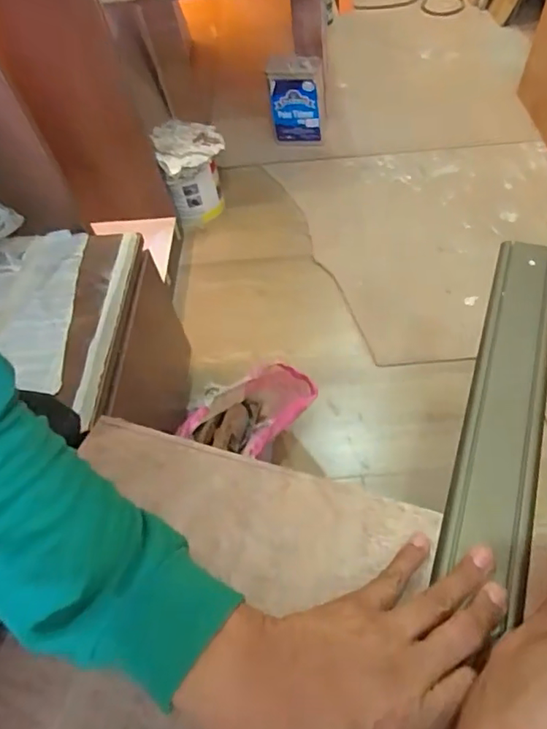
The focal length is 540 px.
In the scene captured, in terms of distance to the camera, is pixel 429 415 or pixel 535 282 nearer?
pixel 535 282

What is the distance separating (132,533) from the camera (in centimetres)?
35.2

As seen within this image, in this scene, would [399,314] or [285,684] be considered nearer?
[285,684]

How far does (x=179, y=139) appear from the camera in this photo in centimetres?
129.1

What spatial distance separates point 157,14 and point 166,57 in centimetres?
11.1

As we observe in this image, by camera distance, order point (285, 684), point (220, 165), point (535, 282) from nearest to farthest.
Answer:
1. point (285, 684)
2. point (535, 282)
3. point (220, 165)

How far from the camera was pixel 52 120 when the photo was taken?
1178 mm

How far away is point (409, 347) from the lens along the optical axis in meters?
1.140

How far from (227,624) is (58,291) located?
63.9cm

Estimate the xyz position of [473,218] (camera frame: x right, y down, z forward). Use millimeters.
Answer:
(531, -390, 1307)

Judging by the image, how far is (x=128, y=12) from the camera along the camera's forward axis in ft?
4.386

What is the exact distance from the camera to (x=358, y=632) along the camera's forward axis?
12.82 inches

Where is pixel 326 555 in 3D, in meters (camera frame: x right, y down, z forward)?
(0.042, 0.133, 0.406)

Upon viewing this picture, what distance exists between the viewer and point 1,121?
749 millimetres

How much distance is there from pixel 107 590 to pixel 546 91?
1705 millimetres

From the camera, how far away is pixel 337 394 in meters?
1.124

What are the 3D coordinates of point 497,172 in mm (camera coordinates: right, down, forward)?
(646, -557, 1397)

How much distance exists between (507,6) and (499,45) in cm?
26.5

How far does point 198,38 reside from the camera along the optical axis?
2.107 meters

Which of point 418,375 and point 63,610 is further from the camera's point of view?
point 418,375

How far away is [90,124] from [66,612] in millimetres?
1139

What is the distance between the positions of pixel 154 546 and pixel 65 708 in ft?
0.449

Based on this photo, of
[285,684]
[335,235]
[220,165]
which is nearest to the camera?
[285,684]
